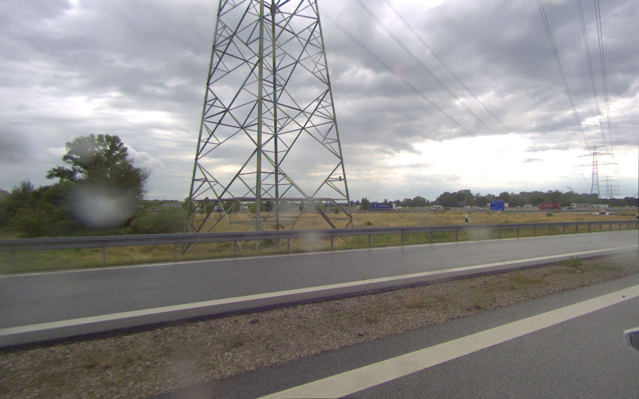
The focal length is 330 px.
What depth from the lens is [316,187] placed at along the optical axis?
29790 millimetres

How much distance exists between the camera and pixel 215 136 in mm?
28091

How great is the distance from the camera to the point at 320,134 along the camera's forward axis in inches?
1023

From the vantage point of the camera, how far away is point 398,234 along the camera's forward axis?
1916cm

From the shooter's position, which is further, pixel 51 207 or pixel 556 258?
pixel 51 207

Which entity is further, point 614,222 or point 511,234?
point 614,222

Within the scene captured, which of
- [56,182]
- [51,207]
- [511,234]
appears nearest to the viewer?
[511,234]

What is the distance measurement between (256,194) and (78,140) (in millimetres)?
81485

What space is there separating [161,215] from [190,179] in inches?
658

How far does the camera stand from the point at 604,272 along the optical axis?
7786 mm

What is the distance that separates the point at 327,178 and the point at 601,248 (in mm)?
17475

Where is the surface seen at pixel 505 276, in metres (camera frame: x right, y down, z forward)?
(3.92, 1.54, 7.00)

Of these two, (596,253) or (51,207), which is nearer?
(596,253)

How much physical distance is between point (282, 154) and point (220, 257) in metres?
22.9

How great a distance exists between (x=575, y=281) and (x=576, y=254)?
456 cm

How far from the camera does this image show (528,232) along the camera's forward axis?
819 inches

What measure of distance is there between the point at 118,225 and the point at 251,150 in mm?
27708

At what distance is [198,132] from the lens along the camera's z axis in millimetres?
26939

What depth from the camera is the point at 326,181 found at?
2889 cm

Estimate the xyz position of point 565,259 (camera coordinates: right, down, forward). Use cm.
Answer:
(716, 162, 962)

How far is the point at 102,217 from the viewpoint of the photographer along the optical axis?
4126 centimetres

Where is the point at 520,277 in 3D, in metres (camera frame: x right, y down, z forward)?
(4.24, 1.56, 7.02)

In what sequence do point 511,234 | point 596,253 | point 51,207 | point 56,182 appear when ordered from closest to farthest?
point 596,253
point 511,234
point 51,207
point 56,182
